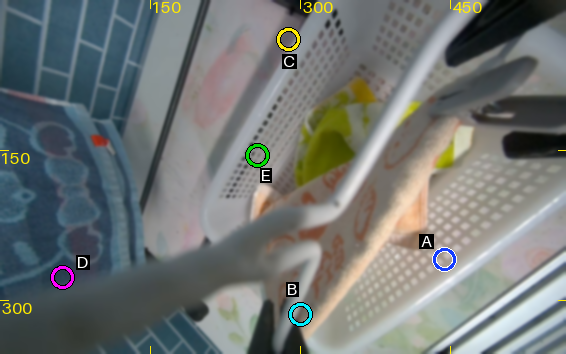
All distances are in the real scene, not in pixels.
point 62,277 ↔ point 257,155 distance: 9.6 inches.
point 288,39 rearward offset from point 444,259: 2.8 inches.
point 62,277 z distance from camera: 8.0 inches.
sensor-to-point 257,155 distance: 10.8 inches.
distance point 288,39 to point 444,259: 13.8 inches.
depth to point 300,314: 4.5 inches.
